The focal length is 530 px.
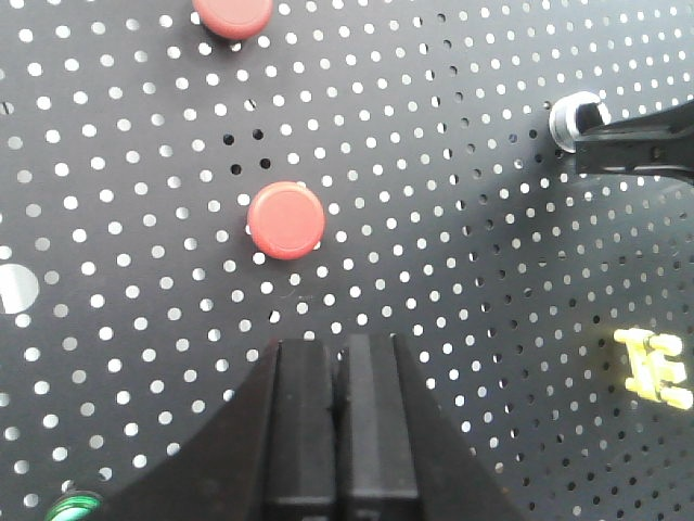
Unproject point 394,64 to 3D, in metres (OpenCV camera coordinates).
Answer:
(0.035, -0.100, 0.311)

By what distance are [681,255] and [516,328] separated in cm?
15.1

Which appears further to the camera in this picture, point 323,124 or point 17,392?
point 323,124

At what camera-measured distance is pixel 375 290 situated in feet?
0.989

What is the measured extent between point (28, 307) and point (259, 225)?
0.366ft

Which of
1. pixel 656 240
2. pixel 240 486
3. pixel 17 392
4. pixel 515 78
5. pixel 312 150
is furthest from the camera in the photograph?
pixel 656 240

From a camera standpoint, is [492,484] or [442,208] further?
[442,208]

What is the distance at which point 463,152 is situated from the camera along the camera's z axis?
32.5cm

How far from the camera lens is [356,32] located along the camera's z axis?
0.304m

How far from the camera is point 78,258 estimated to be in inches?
9.99

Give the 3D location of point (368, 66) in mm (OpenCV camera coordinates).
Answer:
(19, -97, 306)

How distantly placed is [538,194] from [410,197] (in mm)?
92

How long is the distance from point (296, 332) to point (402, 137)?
0.128 m

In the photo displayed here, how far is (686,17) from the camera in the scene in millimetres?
395

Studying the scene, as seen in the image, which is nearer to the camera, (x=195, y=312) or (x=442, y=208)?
(x=195, y=312)

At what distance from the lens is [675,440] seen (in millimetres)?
379

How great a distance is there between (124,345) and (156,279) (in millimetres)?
35

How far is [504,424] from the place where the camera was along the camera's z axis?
32.9cm

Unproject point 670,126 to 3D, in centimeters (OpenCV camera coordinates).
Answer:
(17.5, -5.7, 27.9)

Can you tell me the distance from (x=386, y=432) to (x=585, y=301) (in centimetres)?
31.3

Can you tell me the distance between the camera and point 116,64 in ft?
0.864

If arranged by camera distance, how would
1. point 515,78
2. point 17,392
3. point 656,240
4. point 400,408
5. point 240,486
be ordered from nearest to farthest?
1. point 240,486
2. point 400,408
3. point 17,392
4. point 515,78
5. point 656,240

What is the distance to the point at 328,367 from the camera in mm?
102
